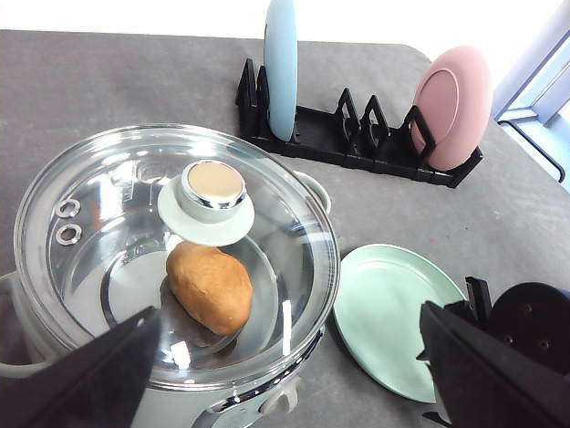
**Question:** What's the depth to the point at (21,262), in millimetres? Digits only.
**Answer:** 271

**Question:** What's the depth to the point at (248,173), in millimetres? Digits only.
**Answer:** 415

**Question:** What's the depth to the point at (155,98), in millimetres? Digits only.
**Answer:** 642

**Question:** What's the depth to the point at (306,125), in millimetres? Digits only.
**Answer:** 715

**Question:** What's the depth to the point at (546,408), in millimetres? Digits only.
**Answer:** 72

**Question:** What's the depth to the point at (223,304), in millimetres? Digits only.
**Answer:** 346

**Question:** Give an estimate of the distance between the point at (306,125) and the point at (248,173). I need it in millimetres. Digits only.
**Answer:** 329

